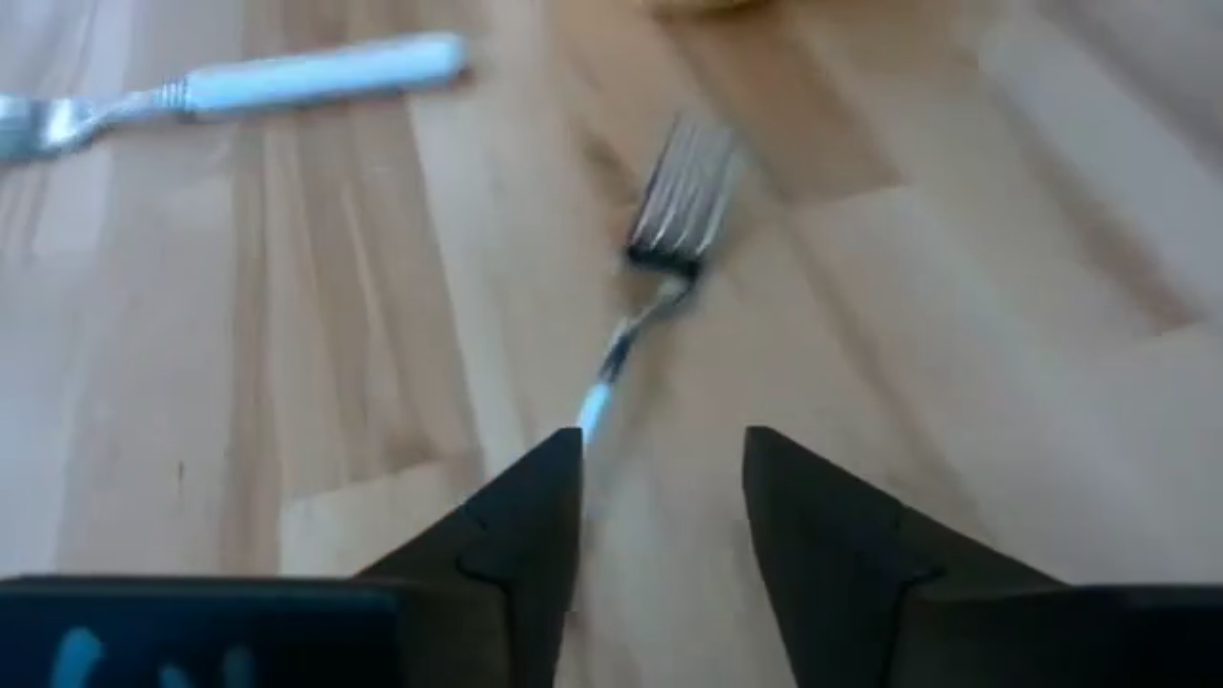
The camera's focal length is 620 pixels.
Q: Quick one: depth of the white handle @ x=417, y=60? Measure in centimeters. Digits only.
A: 19.7
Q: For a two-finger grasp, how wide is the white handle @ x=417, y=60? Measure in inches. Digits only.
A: 0.6
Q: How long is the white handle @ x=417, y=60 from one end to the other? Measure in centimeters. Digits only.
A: 8.7
